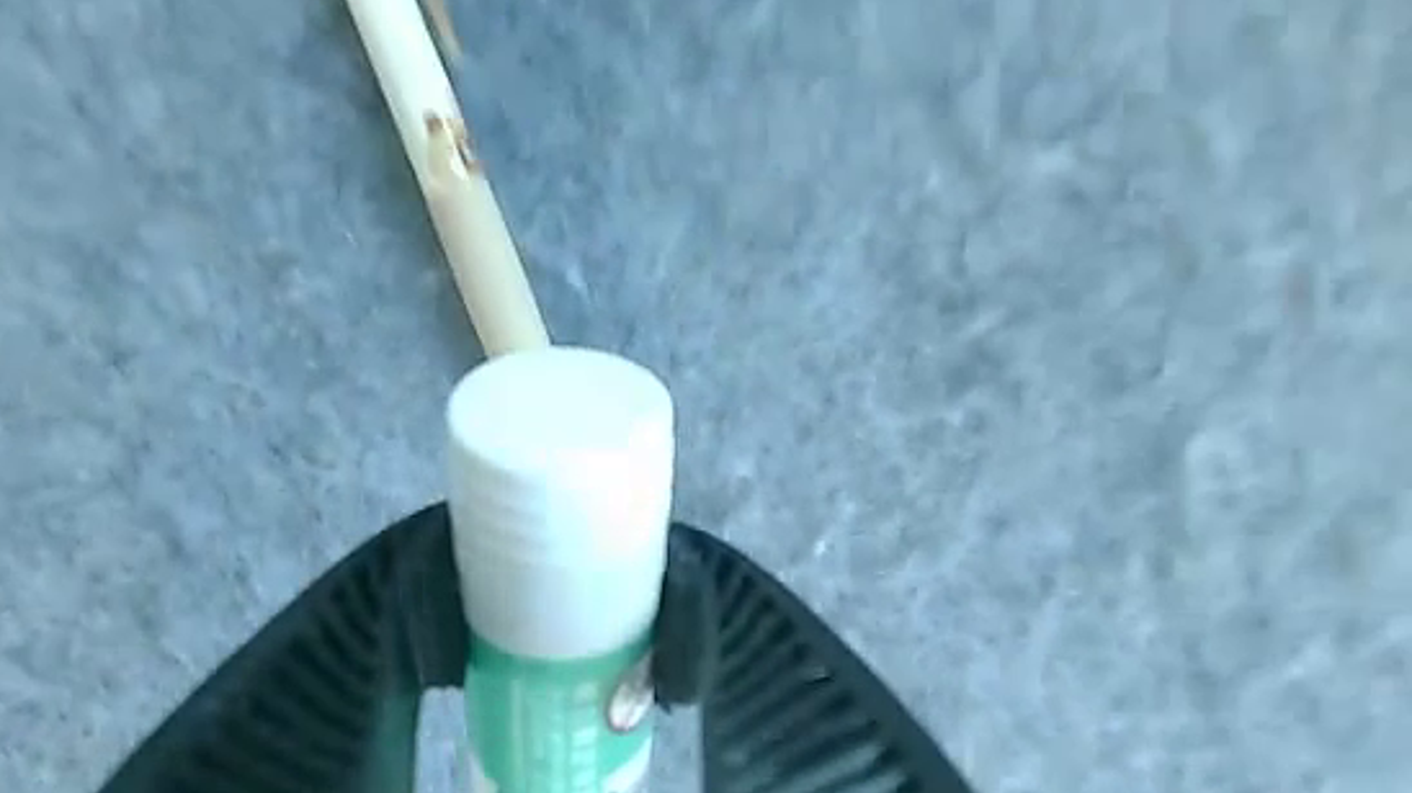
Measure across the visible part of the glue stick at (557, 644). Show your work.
True size ≈ 1.8 cm
Endpoints: (472, 644), (650, 644)
Apparent size = 650 − 472 = 178 px
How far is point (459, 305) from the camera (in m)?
0.197
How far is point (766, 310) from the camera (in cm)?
20.3
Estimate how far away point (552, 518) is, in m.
0.108
